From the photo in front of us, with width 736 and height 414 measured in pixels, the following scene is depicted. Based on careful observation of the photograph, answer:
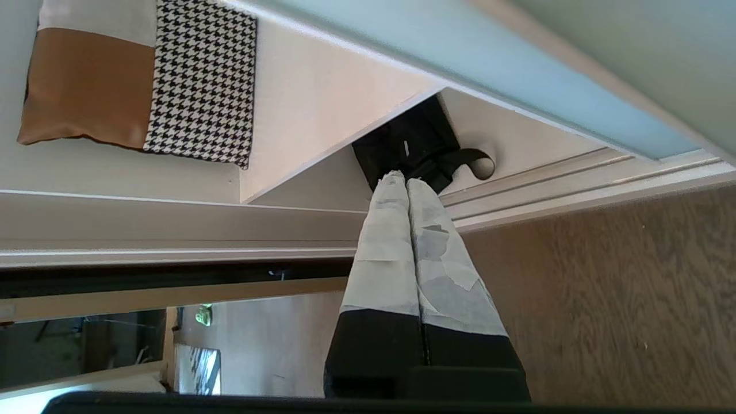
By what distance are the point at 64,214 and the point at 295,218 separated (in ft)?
1.668

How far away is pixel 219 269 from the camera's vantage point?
1.067 meters

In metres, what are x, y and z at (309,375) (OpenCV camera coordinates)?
(-0.267, 0.731, 1.612)

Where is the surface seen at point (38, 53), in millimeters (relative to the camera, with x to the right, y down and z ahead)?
(-601, -281, 663)

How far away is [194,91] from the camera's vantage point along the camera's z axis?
0.800 metres

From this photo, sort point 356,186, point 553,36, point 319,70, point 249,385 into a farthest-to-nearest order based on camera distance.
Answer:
point 249,385 > point 356,186 > point 319,70 > point 553,36

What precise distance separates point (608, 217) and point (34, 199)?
1.143 meters

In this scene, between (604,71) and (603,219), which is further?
(603,219)

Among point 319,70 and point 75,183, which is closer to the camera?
point 319,70

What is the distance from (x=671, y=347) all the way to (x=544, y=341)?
23.7 centimetres

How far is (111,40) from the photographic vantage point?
0.700m

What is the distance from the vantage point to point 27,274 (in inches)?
32.56

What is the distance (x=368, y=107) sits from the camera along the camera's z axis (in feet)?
1.724

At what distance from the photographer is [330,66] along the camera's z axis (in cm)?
60.9

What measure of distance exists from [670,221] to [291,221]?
85.5 cm

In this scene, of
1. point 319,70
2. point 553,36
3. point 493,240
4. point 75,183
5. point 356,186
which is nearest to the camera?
point 553,36

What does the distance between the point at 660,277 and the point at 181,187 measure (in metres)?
1.016

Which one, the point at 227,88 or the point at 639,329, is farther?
the point at 227,88

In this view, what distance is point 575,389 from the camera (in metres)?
0.790

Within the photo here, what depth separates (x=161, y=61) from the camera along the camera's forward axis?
75.5 centimetres

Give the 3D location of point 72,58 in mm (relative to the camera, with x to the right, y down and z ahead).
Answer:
(-546, -274, 669)

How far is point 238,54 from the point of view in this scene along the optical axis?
0.855 meters

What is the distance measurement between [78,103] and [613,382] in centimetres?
116.3
